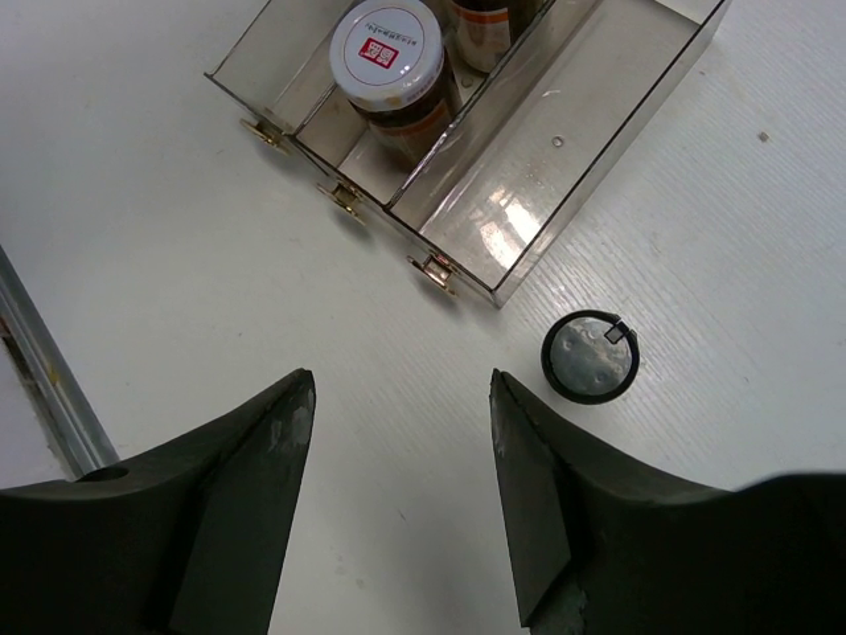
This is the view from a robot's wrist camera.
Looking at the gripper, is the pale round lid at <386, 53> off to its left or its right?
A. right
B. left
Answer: B. left
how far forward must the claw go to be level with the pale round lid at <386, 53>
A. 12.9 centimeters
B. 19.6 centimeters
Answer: B. 19.6 centimeters
